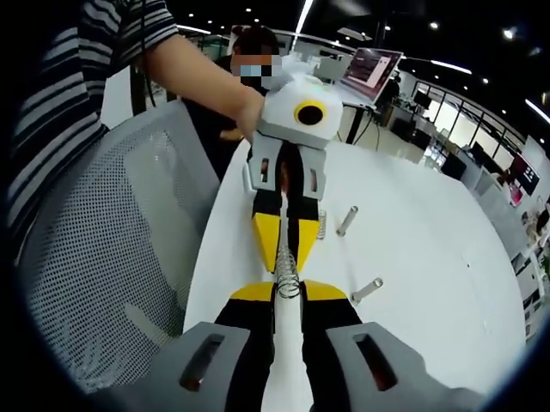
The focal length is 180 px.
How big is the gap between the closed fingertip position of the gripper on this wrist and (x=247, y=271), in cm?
10.6

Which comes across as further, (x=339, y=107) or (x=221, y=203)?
(x=221, y=203)

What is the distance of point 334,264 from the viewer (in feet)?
0.796

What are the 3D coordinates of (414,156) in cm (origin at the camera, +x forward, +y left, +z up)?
(305.3, -281.9, 100.9)

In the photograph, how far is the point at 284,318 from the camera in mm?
180

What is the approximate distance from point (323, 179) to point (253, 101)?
13.4 centimetres

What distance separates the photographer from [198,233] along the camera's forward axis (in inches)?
10.16

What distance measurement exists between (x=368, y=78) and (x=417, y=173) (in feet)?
1.351

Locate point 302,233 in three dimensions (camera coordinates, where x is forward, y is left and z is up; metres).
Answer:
(0.154, -0.017, -0.026)

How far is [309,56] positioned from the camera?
3.720m

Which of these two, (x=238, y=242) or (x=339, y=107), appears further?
(x=238, y=242)

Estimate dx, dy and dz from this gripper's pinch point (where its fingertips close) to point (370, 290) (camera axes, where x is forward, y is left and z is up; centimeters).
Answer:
(4.8, -9.7, -3.7)

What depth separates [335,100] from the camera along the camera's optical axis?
13.5 centimetres

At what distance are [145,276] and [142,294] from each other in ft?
0.076

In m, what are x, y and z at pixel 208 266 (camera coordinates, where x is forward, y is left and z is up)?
(0.211, 0.096, -0.081)

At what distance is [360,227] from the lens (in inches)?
12.00

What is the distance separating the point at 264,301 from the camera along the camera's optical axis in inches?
3.24

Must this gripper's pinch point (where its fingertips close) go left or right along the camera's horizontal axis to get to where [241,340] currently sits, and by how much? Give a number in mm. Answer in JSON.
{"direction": "left", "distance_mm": 19}

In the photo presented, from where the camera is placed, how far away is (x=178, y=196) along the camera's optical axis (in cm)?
23.0

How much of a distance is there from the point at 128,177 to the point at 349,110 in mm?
4477

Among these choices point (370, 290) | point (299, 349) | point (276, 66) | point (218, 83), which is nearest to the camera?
point (276, 66)

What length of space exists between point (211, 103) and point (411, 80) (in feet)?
20.023

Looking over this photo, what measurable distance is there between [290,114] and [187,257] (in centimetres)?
22.3

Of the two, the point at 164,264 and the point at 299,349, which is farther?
the point at 164,264

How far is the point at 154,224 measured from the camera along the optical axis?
0.181 m

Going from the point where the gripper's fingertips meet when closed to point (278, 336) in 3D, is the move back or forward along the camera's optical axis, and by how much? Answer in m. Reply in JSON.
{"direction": "forward", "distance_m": 0.037}

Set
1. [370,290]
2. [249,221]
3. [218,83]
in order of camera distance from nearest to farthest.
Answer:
1. [370,290]
2. [218,83]
3. [249,221]
